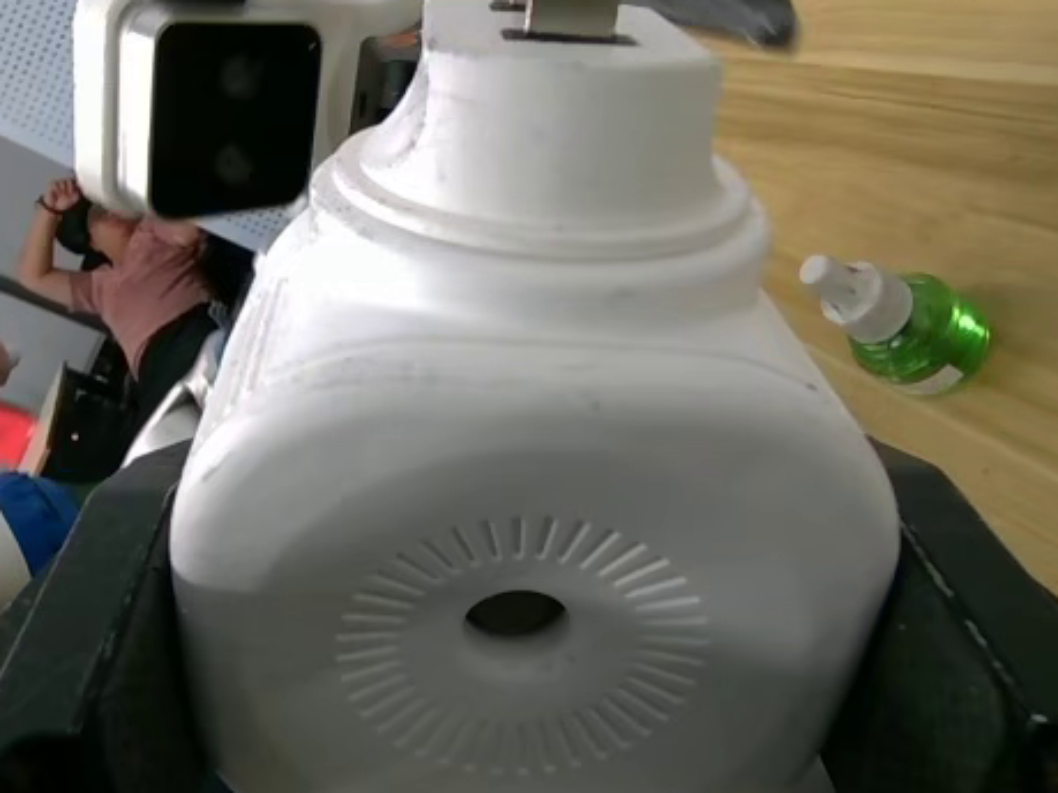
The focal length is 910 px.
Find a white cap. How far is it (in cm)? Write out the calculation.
Location: (863, 298)
Endpoints: (801, 273), (906, 320)
Size in the image = sqrt((906 - 801)**2 + (320 - 273)**2) = 115 px
Actual size ~ 4.3 cm
Distance = focal length * actual size / size in the image = 910 * 4.3 / 115 = 34.0 cm
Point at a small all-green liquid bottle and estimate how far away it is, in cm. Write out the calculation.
Location: (918, 335)
Endpoints: (801, 275), (980, 364)
Size in the image = sqrt((980 - 801)**2 + (364 - 275)**2) = 200 px
Actual size ~ 7.7 cm
Distance = focal length * actual size / size in the image = 910 * 7.7 / 200 = 35.0 cm
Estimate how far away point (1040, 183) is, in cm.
35.1
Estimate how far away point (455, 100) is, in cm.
6.5
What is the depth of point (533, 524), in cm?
6.5
